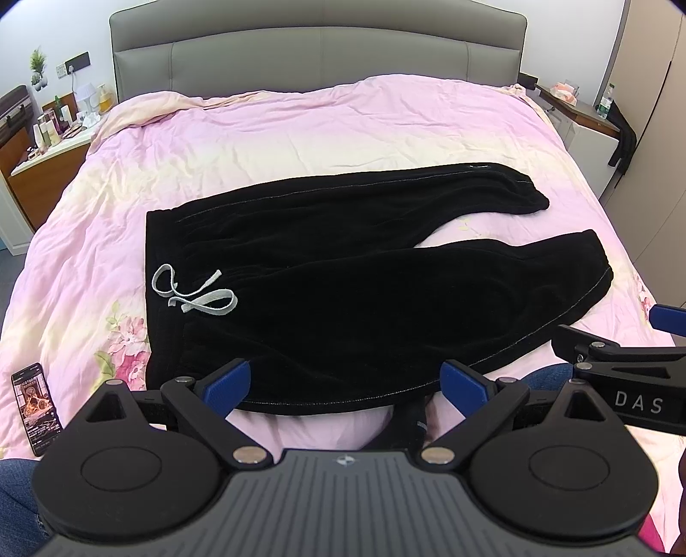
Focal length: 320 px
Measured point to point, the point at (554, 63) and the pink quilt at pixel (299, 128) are 154.1 cm apart.
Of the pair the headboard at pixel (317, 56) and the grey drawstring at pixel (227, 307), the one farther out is the headboard.
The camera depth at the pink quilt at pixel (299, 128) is 81.3 cm.
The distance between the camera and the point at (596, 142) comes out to 117.3 cm.
